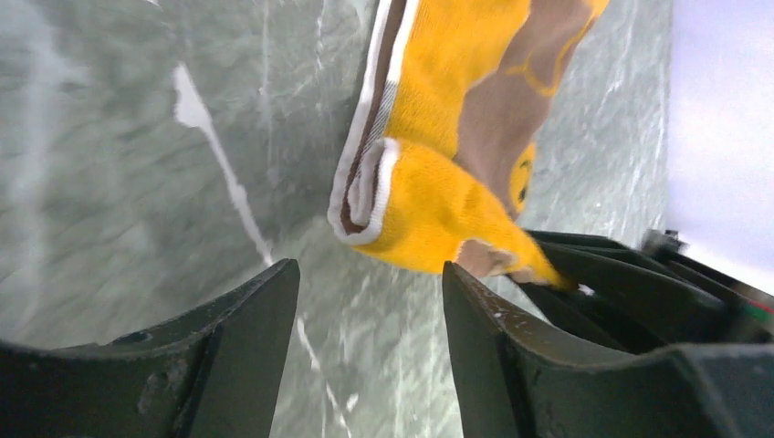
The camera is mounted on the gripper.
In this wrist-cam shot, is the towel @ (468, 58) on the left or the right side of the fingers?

Right.

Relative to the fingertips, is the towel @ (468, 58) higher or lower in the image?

Higher.

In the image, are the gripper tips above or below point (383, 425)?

Above.

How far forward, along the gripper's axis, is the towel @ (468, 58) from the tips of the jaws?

Approximately 4.6 inches.

